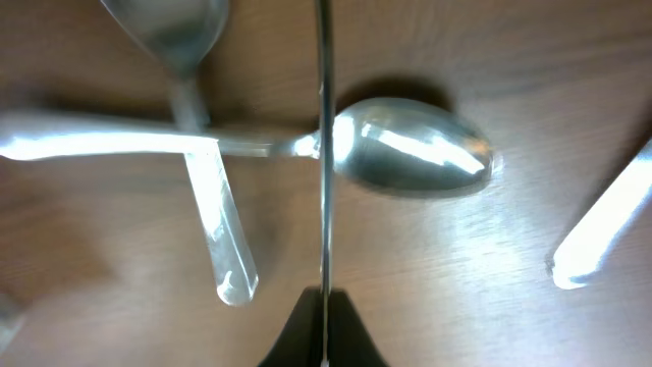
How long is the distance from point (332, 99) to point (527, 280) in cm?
13.5

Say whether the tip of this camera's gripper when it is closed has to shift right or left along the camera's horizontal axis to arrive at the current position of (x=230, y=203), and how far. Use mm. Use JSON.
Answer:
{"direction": "left", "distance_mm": 42}

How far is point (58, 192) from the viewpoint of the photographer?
0.152 metres

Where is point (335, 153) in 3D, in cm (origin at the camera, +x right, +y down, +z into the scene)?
(0.5, -1.1, 13.1)

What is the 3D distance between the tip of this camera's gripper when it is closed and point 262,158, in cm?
6.8

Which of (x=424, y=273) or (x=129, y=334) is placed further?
(x=129, y=334)

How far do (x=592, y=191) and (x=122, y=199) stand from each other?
208 mm

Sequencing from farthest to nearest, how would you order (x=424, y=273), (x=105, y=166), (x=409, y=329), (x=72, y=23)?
(x=409, y=329) → (x=424, y=273) → (x=105, y=166) → (x=72, y=23)

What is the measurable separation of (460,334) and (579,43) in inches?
6.13

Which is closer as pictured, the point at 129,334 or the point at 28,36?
the point at 28,36

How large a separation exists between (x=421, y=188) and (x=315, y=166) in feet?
0.147

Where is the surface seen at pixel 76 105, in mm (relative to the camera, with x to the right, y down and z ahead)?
(-99, -31, 131)

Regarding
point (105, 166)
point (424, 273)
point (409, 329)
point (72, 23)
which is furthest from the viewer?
point (409, 329)

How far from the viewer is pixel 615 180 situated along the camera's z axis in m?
0.136

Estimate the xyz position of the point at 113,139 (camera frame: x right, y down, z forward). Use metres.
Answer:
(-0.087, -0.018, 0.137)

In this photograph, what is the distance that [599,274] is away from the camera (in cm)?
16.2

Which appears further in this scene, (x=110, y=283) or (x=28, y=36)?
(x=110, y=283)

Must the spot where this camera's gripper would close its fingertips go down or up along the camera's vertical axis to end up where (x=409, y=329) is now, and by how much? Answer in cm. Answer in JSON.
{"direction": "down", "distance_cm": 5.0}

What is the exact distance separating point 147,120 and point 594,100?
172 mm

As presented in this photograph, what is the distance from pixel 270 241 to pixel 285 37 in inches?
3.63

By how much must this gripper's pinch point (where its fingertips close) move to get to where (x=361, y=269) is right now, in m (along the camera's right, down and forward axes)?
(0.019, 0.009, 0.072)

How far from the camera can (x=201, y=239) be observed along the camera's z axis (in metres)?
0.163

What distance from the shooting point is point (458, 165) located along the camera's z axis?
5.11 inches

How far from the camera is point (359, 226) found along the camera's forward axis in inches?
6.06

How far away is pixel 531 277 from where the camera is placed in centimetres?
16.5

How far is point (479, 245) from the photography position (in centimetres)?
15.6

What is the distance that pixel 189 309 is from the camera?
0.619 ft
